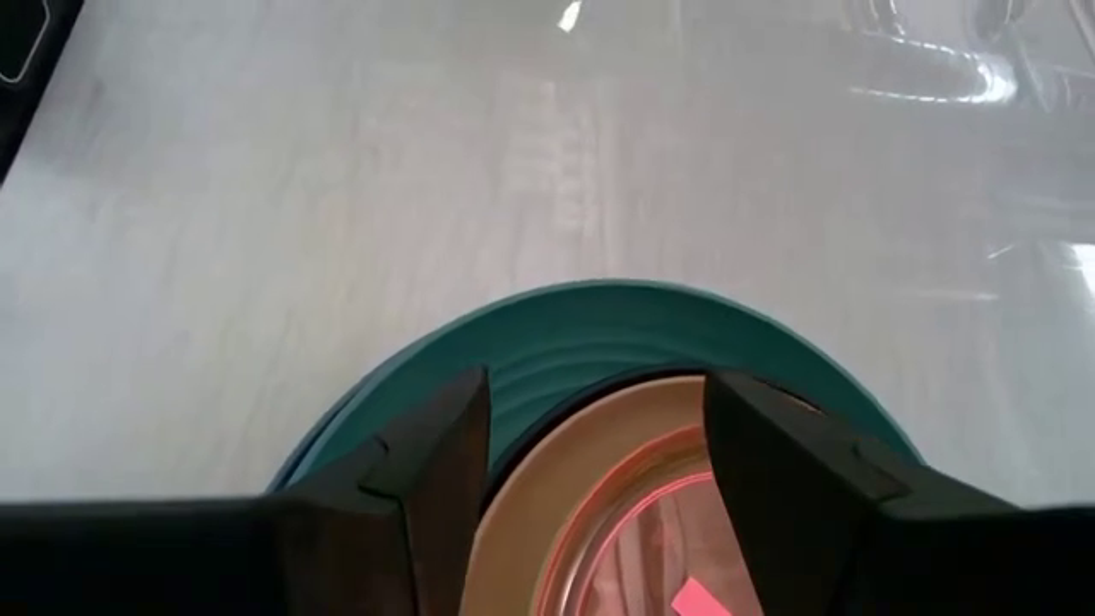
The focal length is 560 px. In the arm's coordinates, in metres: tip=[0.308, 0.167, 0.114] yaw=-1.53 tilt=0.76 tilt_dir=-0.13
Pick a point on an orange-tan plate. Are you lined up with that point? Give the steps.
Orange-tan plate: at (574, 479)
Going straight down, the gripper lands at: (538, 457)
Gap right in the picture ~ 0.013 m
Gap up in the picture ~ -0.007 m
Picture right, in the arm's axes = (cos(yaw), sin(yaw)) = (cos(-1.53), sin(-1.53)) = (0.041, -0.999)
Picture up, in the arm's axes = (-sin(yaw), cos(yaw)) = (0.999, 0.041)
Move = gap right * picture right + gap up * picture up = 0.013 * (0.041, -0.999) + (-0.007) * (0.999, 0.041) = (-0.006, -0.013) m
New position = tip + move = (0.308, 0.167) + (-0.006, -0.013) = (0.302, 0.154) m
Distance to move = sqrt((-0.006)**2 + (-0.013)**2) = 0.014 m
Lined up (within 0.02 m)? 0.014 < 0.02, so yes
